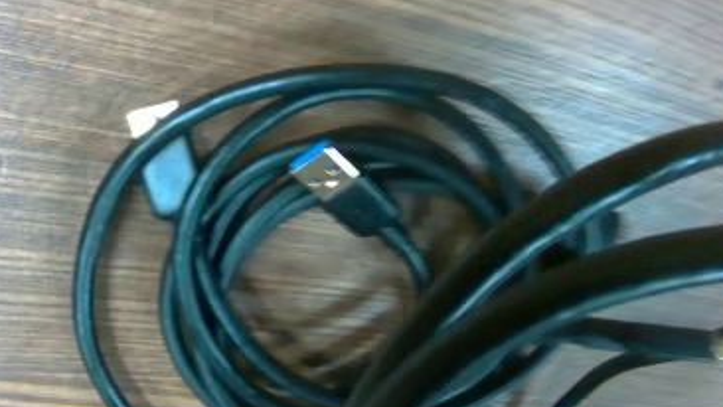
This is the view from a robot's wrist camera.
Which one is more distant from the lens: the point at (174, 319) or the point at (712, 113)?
The point at (712, 113)
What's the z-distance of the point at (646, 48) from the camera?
20.6 centimetres
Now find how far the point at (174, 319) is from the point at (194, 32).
7.7 centimetres
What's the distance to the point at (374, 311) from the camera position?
20.3 centimetres
